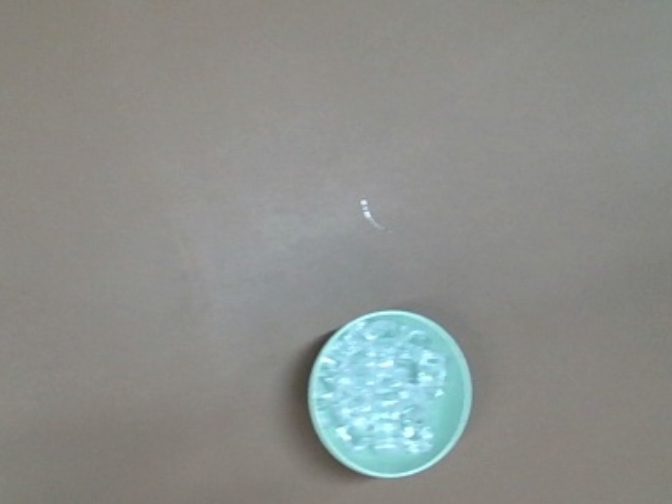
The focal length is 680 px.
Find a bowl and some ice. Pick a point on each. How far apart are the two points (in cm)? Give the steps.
Bowl: at (450, 415), depth ~ 56.5 cm
Ice: at (385, 391), depth ~ 56.8 cm
Offset across the image ~ 5.7 cm
Depth offset = 56.8 - 56.5 = 0.3 cm
Total distance = sqrt(offset across the image**2 + depth offset**2) = sqrt(5.7**2 + 0.3**2) = 5.7 cm
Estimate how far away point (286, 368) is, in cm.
58.7
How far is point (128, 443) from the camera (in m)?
0.56
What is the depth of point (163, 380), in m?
0.57
